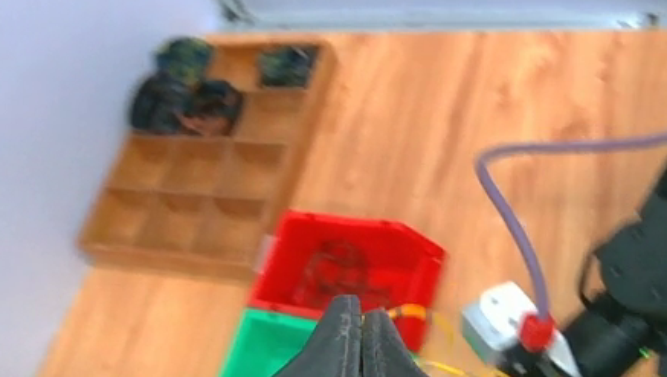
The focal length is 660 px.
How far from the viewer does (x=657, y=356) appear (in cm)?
60.6

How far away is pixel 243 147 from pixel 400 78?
0.759 feet

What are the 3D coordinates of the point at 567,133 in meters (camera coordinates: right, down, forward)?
(0.276, -0.064, 0.771)

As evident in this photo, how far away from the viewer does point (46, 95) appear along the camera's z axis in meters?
0.822

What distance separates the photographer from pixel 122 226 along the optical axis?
35.33 inches

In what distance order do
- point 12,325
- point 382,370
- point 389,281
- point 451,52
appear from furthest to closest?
point 451,52
point 12,325
point 389,281
point 382,370

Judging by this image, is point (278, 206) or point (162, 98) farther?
point (162, 98)

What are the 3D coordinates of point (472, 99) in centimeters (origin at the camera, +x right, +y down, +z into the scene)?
(17.8, -11.2, 84.4)

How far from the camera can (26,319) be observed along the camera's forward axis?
81.3cm

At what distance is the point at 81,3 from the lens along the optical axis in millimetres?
863

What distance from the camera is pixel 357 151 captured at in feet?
2.814

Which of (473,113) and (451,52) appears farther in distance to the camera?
(451,52)

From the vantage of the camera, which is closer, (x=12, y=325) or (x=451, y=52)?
(x=12, y=325)

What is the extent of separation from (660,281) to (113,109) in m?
0.748

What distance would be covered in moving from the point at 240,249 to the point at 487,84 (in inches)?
14.88

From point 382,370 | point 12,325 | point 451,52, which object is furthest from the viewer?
point 451,52

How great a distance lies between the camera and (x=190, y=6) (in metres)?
1.056

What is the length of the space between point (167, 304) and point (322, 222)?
0.805 ft

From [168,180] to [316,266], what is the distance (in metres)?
0.255

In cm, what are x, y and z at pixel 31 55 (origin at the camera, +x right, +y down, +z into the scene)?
(-35.4, -15.5, 79.9)

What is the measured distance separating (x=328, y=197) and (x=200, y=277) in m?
0.188

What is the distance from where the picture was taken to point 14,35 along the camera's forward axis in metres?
0.778

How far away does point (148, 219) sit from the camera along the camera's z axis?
860 millimetres
